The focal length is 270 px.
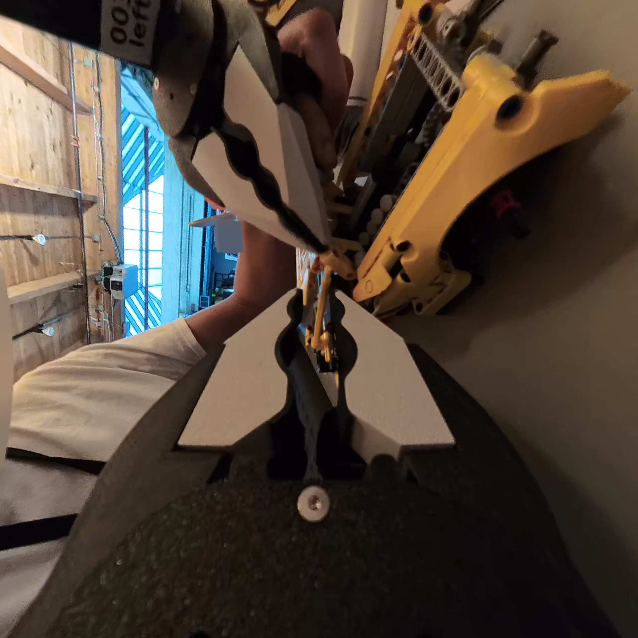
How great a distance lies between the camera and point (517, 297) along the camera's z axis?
0.106 meters

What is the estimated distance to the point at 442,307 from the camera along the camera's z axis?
0.473 feet

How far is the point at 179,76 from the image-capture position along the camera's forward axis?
0.151 metres

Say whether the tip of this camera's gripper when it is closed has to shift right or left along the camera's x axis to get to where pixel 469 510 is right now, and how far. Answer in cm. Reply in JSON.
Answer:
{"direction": "right", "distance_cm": 3.0}

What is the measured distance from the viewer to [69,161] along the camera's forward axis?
13.243 ft

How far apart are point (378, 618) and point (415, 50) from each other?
0.177m

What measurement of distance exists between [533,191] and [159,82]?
213 millimetres

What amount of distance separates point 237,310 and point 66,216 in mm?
5446

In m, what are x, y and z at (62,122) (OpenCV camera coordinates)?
(-3.648, -2.792, 3.809)

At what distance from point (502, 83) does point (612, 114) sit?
4.5 centimetres

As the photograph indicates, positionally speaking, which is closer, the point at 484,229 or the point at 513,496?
the point at 513,496

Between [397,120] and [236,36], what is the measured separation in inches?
3.43

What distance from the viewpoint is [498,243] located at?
0.116m

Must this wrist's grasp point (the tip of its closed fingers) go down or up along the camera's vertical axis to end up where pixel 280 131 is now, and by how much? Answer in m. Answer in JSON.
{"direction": "up", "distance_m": 0.070}

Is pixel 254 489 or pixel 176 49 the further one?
pixel 176 49

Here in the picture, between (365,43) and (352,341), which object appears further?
(365,43)

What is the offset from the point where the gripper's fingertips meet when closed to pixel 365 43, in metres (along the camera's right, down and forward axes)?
(0.038, -0.210, 0.066)

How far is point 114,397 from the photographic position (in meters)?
0.330

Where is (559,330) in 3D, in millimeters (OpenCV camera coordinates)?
(82, 4, 91)

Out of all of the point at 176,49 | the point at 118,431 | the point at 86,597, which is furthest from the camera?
the point at 118,431

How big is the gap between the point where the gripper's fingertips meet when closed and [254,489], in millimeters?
112

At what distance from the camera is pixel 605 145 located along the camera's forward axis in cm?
8.4

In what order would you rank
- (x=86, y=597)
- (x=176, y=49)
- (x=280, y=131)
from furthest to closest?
(x=176, y=49)
(x=280, y=131)
(x=86, y=597)

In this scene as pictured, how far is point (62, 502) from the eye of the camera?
0.820ft

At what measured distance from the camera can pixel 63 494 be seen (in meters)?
0.254

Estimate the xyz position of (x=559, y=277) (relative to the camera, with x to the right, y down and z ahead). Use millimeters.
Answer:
(83, -14, 93)

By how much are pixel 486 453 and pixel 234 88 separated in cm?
18.2
